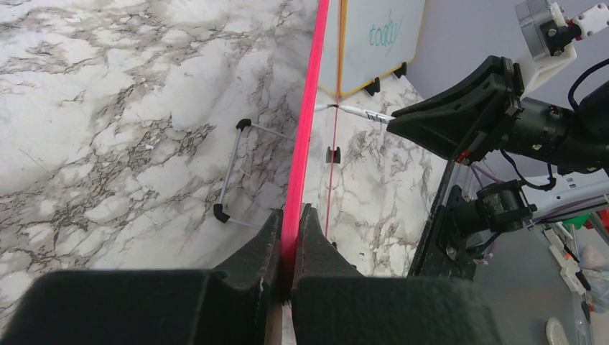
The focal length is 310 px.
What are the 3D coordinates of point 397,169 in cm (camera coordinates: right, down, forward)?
(17.9, -1.3, 61.9)

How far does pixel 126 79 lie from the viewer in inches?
14.55

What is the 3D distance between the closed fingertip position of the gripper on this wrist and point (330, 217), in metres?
0.326

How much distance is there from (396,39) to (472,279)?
1.706ft

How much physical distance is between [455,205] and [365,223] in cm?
26.6

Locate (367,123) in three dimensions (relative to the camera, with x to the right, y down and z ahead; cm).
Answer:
(11.9, -10.4, 62.1)

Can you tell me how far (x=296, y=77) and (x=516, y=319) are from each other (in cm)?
66.4

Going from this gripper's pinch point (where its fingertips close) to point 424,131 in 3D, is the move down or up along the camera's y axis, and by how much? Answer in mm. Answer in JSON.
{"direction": "up", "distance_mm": 69}

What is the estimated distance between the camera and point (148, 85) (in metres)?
0.382

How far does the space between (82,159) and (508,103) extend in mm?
413

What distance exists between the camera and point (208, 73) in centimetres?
44.2

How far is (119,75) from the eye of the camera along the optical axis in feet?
1.202

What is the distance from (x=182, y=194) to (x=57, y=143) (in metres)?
0.128

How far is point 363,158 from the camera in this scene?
0.571 metres

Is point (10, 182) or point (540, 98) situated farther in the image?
point (540, 98)

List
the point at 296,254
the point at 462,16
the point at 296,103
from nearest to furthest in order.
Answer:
the point at 296,254, the point at 296,103, the point at 462,16

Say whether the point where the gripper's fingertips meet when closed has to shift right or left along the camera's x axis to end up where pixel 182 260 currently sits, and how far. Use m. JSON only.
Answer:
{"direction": "left", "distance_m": 0.125}

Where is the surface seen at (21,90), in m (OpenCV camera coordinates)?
(-0.283, -0.084, 0.304)

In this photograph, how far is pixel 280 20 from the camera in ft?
1.943

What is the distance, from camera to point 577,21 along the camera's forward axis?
0.770 feet

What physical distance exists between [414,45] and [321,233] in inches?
30.59

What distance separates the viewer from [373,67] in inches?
24.71

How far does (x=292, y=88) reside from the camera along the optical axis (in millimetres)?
531

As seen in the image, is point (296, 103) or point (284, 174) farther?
point (296, 103)

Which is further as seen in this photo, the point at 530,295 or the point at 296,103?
the point at 530,295

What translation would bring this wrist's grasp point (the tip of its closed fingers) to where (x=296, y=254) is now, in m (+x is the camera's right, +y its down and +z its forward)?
(0.004, 0.005, -0.054)

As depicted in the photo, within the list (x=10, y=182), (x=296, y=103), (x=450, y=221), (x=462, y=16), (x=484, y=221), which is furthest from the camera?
(x=462, y=16)
